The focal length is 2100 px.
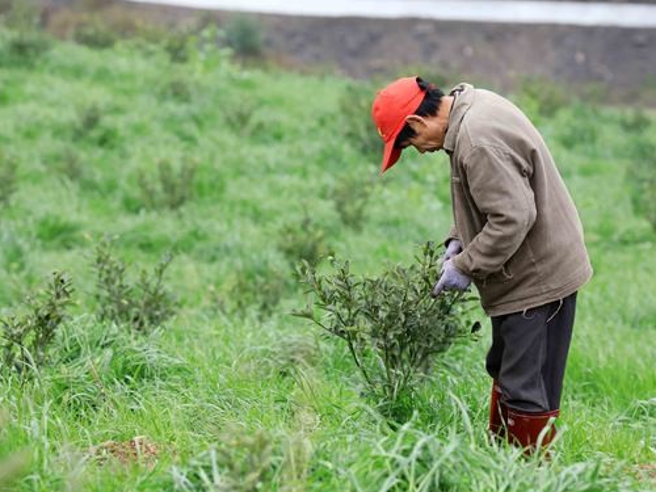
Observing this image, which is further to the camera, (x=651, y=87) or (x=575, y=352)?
(x=651, y=87)

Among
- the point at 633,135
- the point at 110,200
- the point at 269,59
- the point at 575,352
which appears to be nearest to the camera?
the point at 575,352

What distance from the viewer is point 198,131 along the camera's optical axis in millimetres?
22315

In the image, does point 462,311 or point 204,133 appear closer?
point 462,311

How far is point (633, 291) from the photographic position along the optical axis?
49.8ft

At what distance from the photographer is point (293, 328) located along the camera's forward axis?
11520 mm

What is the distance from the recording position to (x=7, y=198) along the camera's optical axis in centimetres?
1695

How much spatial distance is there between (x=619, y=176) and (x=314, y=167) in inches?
181

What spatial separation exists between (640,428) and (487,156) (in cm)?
275

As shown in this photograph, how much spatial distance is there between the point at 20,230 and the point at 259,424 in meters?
9.15

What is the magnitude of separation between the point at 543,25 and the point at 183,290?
46.4 m

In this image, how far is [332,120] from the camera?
24335mm

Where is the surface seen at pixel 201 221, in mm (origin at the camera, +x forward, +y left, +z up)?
(17366, 1044, 206)

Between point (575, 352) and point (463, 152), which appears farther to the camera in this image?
point (575, 352)

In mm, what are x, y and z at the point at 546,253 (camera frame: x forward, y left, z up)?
(7675, -797, -29)

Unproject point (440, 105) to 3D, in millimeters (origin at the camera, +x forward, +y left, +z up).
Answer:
(7506, -400, 501)

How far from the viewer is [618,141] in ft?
92.3

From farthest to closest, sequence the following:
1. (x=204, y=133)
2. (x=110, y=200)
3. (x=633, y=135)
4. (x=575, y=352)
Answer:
(x=633, y=135) → (x=204, y=133) → (x=110, y=200) → (x=575, y=352)

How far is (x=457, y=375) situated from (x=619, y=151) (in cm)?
1819

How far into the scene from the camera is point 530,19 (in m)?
60.6

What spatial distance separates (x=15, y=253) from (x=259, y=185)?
15.1 ft

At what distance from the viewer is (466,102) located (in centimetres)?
749

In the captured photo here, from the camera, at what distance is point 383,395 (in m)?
7.86
